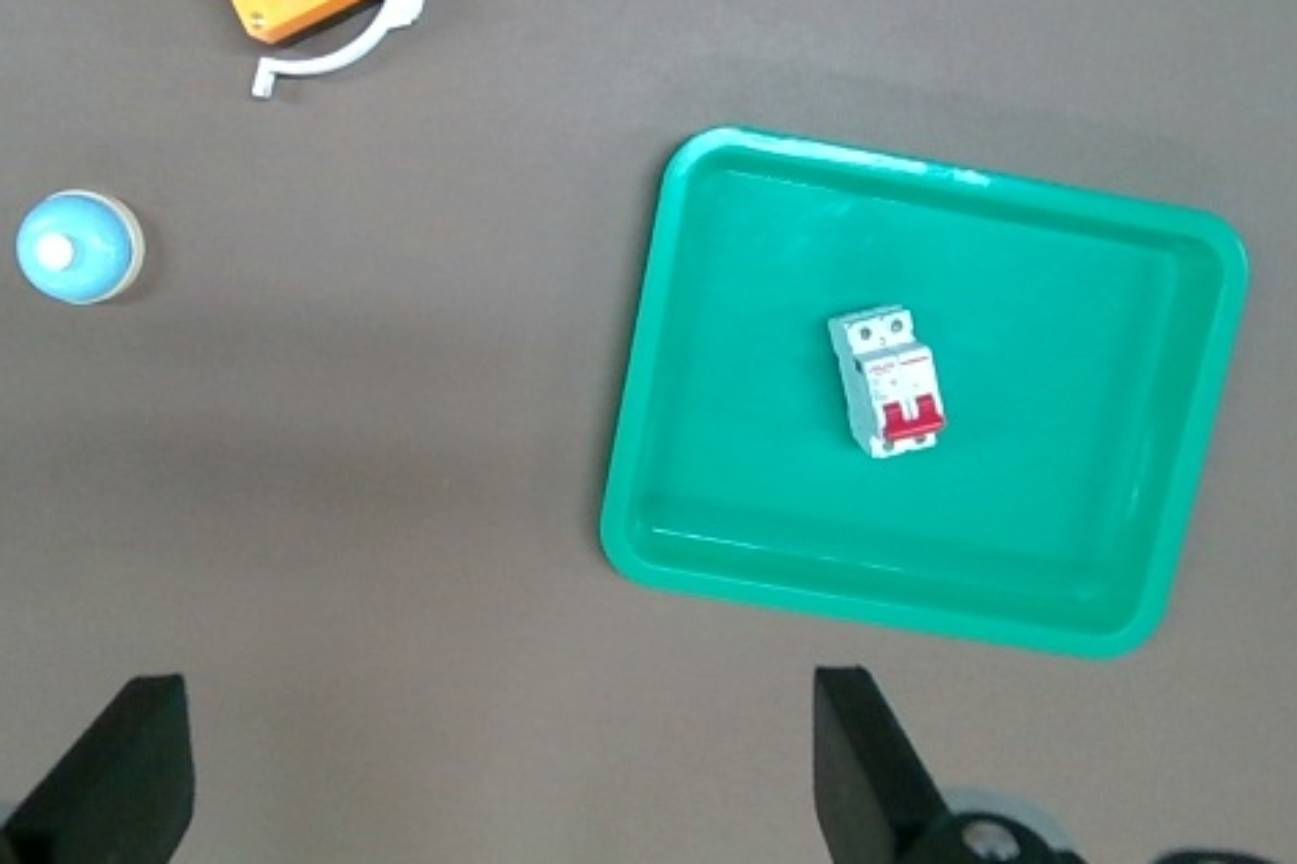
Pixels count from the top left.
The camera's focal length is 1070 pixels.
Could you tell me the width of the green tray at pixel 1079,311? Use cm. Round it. That'd be about 33 cm.
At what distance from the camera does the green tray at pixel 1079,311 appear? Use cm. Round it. About 61 cm from the camera.
